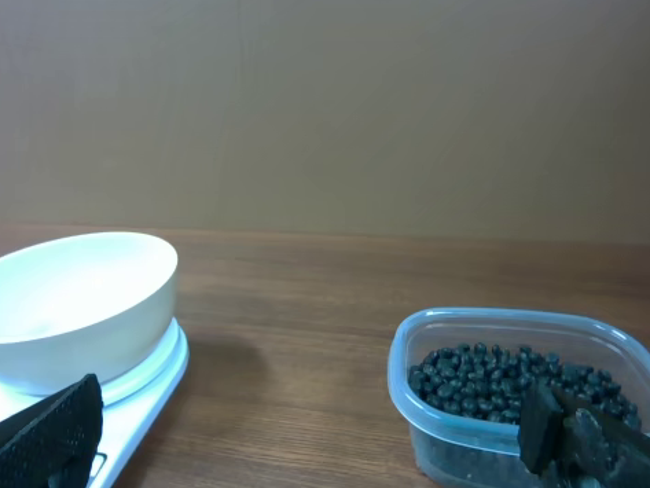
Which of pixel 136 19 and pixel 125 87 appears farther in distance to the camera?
pixel 125 87

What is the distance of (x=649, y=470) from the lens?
0.06 meters

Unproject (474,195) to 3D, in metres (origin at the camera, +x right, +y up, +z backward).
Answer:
(0.196, 0.063, -0.584)

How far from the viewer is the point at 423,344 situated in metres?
0.32

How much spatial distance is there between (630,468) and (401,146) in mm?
533

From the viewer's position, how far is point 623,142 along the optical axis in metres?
0.53

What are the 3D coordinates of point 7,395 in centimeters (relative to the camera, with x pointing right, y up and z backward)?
(-21.9, -10.5, -30.2)

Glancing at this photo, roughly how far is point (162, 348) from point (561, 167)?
497 millimetres

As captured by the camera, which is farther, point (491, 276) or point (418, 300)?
point (491, 276)

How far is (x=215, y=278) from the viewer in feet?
1.76

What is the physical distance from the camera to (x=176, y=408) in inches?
13.76

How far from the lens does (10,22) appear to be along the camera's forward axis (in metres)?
0.59

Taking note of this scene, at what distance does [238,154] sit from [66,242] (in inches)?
10.83

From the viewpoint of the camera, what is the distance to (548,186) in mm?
562

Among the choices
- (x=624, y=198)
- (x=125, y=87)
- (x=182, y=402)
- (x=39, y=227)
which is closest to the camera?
(x=182, y=402)

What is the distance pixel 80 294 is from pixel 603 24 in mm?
601

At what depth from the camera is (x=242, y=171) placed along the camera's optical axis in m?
0.63

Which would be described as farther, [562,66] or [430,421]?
[562,66]

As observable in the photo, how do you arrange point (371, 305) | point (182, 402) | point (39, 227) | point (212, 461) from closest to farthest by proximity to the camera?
point (212, 461) < point (182, 402) < point (371, 305) < point (39, 227)

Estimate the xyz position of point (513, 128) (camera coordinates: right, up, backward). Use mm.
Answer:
(228, 140, -541)

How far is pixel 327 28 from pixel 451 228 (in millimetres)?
302

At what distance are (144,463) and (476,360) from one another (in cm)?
24.0

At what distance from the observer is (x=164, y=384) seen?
0.34 m
